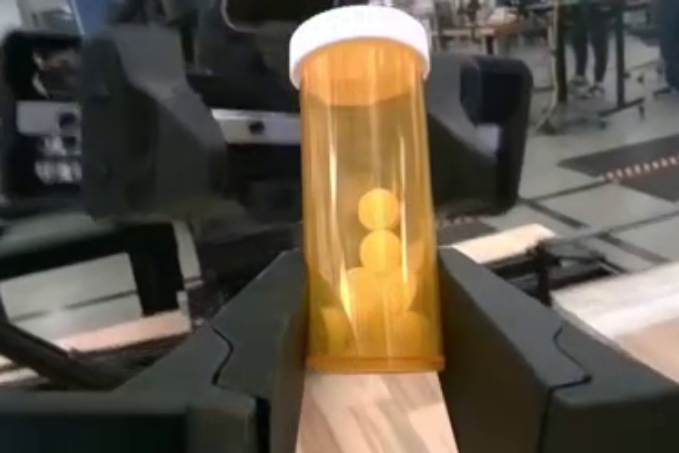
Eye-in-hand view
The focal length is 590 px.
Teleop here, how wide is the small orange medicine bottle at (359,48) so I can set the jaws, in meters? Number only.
0.022

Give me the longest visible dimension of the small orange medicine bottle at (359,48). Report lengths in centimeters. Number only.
6.3

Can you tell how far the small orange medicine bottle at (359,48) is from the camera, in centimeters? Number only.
10.6

